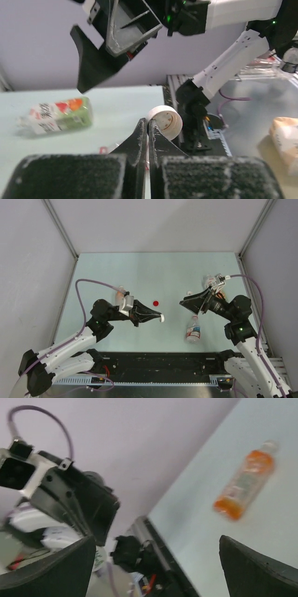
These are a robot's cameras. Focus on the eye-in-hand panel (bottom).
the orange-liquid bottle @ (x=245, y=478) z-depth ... 50cm
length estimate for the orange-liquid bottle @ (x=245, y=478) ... 22cm
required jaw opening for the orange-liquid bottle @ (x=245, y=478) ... 7cm
